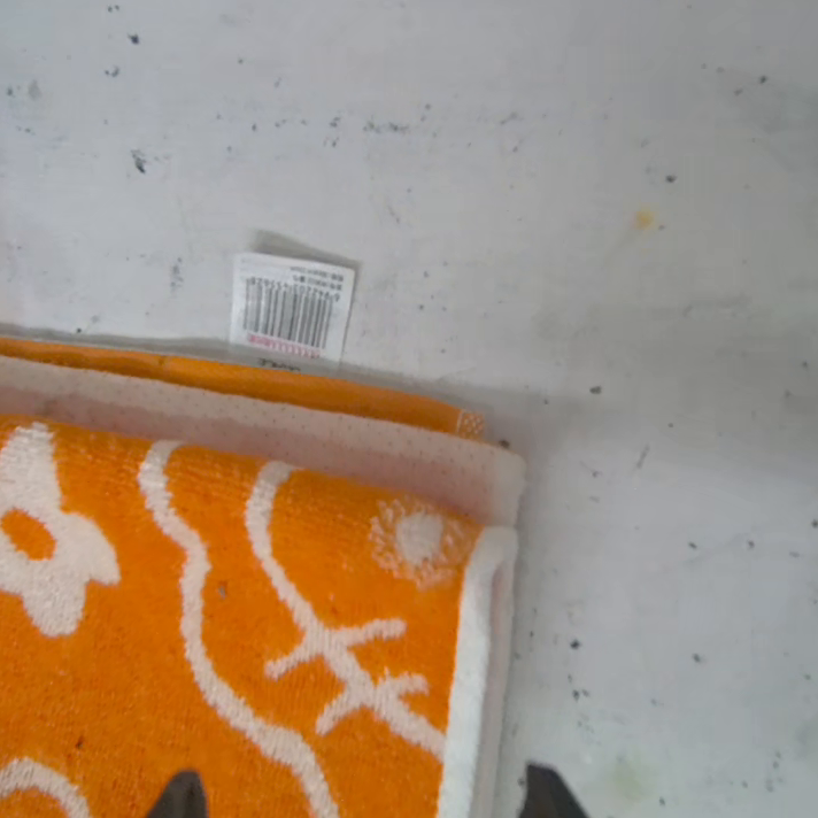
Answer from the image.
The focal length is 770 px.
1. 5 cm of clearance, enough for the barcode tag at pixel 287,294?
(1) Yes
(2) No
1
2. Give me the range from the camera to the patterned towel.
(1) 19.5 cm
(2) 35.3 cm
1
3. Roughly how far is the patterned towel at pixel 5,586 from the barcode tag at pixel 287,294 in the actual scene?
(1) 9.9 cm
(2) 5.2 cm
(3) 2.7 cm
1
